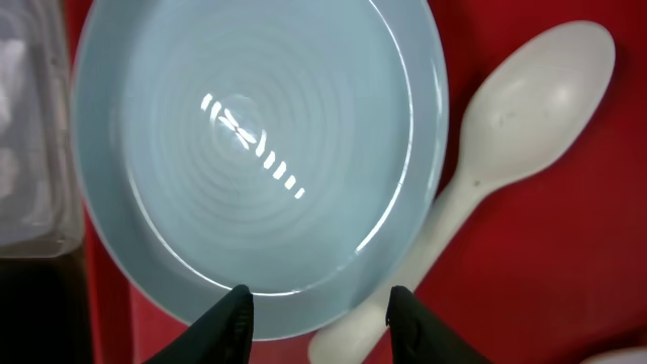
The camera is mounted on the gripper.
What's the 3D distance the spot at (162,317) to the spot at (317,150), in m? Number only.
0.134
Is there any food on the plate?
No, the plate is empty.
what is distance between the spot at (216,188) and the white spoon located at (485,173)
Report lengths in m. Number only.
0.120
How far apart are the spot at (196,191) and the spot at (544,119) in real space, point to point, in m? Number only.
0.151
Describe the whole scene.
A pale blue-grey plate and a white spoon lie on a red surface, with the spoon's handle running beside the plate's rim. Part of a clear plastic container shows at the left edge, and a pale object is cut off at the bottom right corner. Two dark gripper fingers reach in from the bottom of the picture.
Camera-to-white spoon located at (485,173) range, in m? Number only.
0.111
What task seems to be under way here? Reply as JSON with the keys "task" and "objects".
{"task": "handling or arranging tableware with a gripper", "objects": ["plate", "spoon"]}
